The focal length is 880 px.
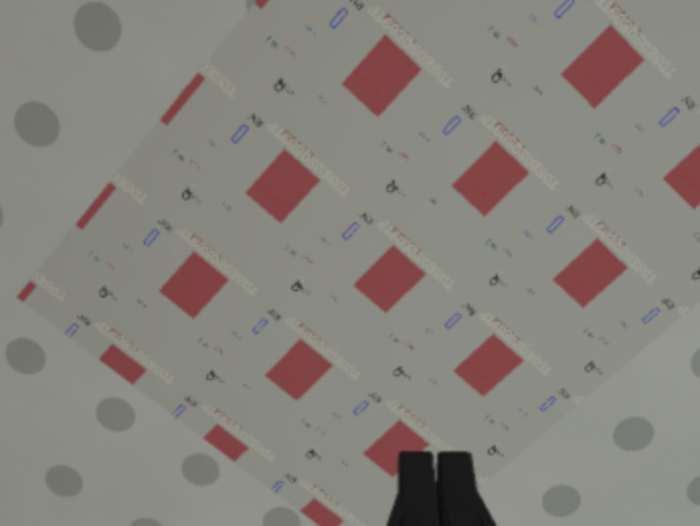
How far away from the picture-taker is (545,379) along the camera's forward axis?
0.375m

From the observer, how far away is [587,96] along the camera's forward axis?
1.092 ft

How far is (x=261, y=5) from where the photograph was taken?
12.94 inches

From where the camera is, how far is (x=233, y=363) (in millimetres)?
381

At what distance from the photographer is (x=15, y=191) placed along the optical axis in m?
0.359

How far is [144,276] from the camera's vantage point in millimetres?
369

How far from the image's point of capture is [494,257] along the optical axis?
1.172ft
